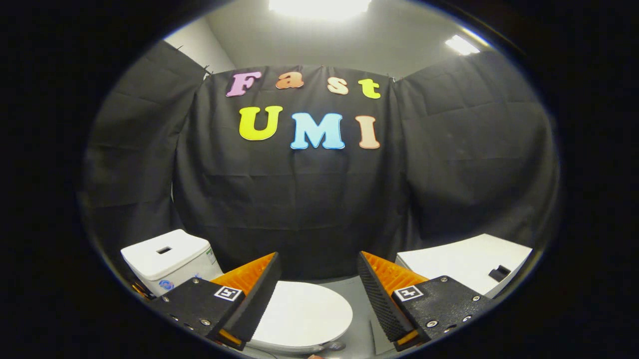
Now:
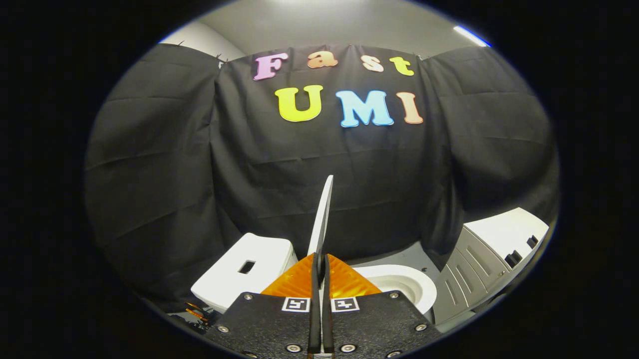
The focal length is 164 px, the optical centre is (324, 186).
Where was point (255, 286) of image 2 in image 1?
[155, 261]
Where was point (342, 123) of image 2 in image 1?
[292, 145]
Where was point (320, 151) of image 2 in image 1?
[267, 169]
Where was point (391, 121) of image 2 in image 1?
[342, 145]
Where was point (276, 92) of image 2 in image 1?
[241, 111]
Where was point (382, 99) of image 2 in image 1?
[337, 123]
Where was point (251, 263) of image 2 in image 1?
[168, 249]
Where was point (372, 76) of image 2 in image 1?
[333, 99]
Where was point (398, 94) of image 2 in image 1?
[357, 118]
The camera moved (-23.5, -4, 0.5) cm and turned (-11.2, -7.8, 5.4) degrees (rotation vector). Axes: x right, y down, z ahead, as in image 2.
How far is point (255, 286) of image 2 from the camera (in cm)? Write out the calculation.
Match in image 1: (155, 261)
Lens distortion: too large to triangulate
Depth ≈ 27.9 cm
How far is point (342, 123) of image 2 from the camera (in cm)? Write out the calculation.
Match in image 1: (292, 145)
Lens distortion: too large to triangulate
Depth ≈ 102.2 cm
